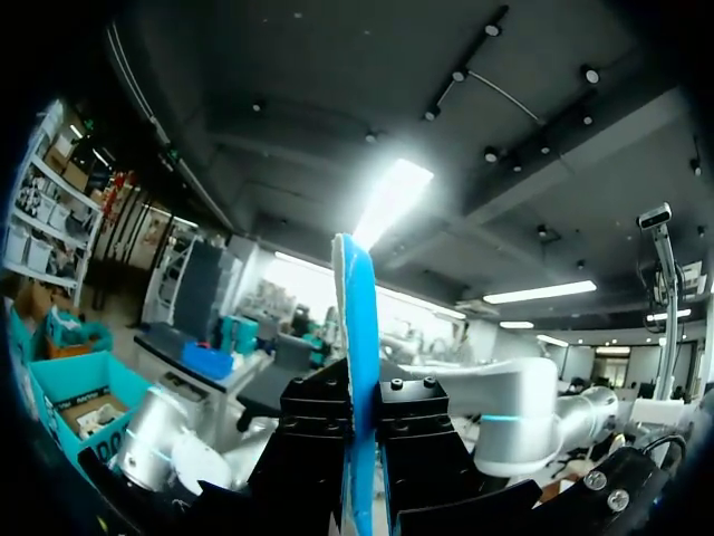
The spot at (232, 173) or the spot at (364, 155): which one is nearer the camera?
The spot at (364, 155) is the nearer one.

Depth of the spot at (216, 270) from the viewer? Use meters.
Approximately 1.53 metres.

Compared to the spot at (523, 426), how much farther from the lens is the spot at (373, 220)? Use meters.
I'd say 2.41 metres.

